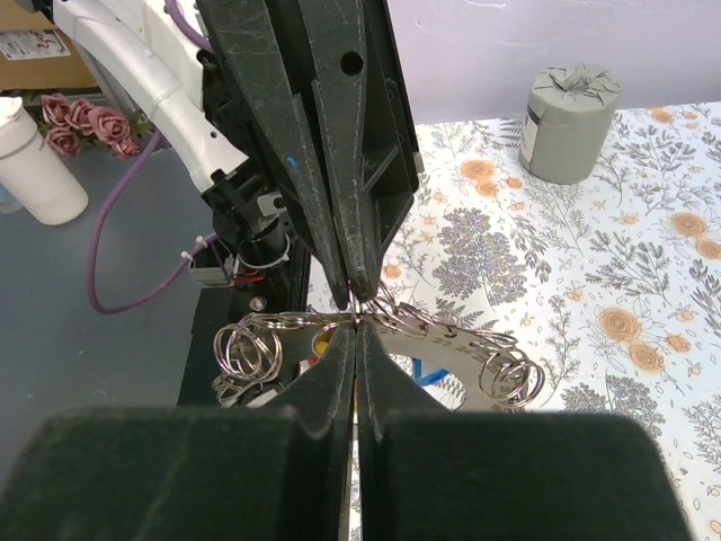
The estimated width of the grey round cylinder is 4.0 inches.
